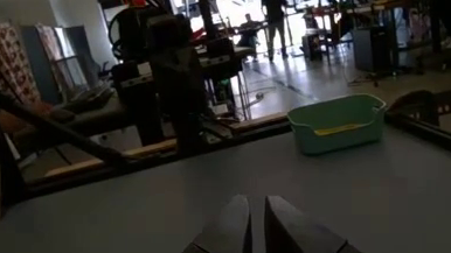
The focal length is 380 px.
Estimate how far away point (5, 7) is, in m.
4.481
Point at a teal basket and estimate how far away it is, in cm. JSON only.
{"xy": [341, 132], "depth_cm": 62.2}
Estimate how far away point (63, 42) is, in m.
4.762
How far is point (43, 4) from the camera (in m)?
4.607
